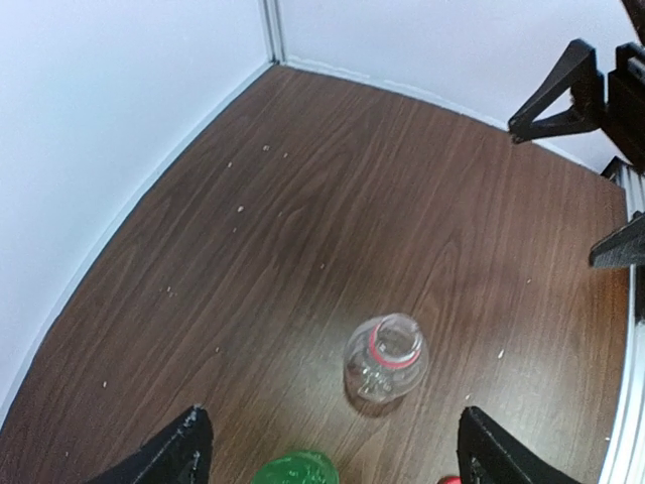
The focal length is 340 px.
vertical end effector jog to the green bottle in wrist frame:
12 centimetres down
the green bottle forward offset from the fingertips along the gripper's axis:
6 centimetres
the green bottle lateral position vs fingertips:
2 centimetres to the left
